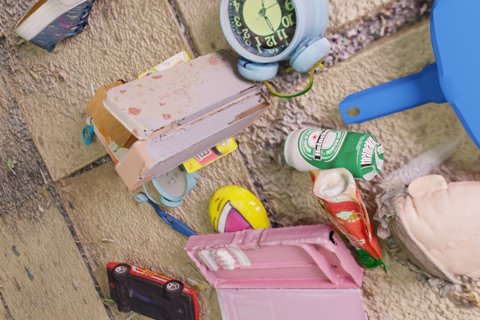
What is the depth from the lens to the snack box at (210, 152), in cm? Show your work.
Edges: (161, 62), (214, 162)
Physical size across the line of sight: about 15.4 cm
Size in the image = sqrt((214 - 161)^2 + (162 - 62)^2) = 113 px
Focal length: about 530 px
Depth = focal length * physical size / size in the image = 530 * 15.4 / 113 = 72.2 cm
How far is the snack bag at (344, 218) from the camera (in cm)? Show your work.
Edges: (328, 169), (368, 268)
Physical size across the line of sight: about 11.9 cm
Size in the image = sqrt((368 - 328)^2 + (268 - 169)^2) = 107 px
Depth = focal length * physical size / size in the image = 530 * 11.9 / 107 = 58.9 cm
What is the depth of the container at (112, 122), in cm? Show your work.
Edges: (113, 82), (128, 148)
Physical size across the line of sight: about 10.4 cm
Size in the image = sqrt((128 - 113)^2 + (148 - 82)^2) = 68 px
Depth = focal length * physical size / size in the image = 530 * 10.4 / 68 = 81.1 cm
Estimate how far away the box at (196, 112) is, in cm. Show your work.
Edges: (116, 165), (262, 87)
Physical size across the line of sight: about 19.4 cm
Size in the image = sqrt((262 - 116)^2 + (165 - 87)^2) = 166 px
Depth = focal length * physical size / size in the image = 530 * 19.4 / 166 = 61.9 cm
